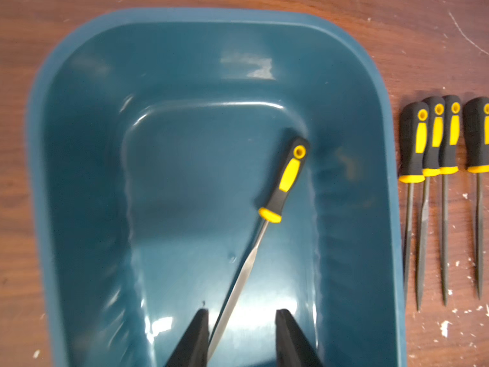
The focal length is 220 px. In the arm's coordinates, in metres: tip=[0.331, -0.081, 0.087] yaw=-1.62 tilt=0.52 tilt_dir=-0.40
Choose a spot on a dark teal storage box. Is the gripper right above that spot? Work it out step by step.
Dark teal storage box: at (173, 98)
Where the gripper would land: (221, 264)
Offset right in the picture: about -0.034 m
Offset up in the picture: about 0.110 m
Picture right, in the arm's axes = (cos(yaw), sin(yaw)) = (cos(-1.62), sin(-1.62)) = (-0.049, -0.999)
Picture up, in the arm's axes = (-sin(yaw), cos(yaw)) = (0.999, -0.049)
Move = offset right * picture right + offset up * picture up = -0.034 * (-0.049, -0.999) + 0.110 * (0.999, -0.049) = (0.112, 0.029) m
Target = tip + move = (0.331, -0.081) + (0.112, 0.029) = (0.443, -0.052) m
Length of the move = sqrt(0.112^2 + 0.029^2) = 0.116 m
Lined up (within 0.02 m)? 0.116 >= 0.02, so no
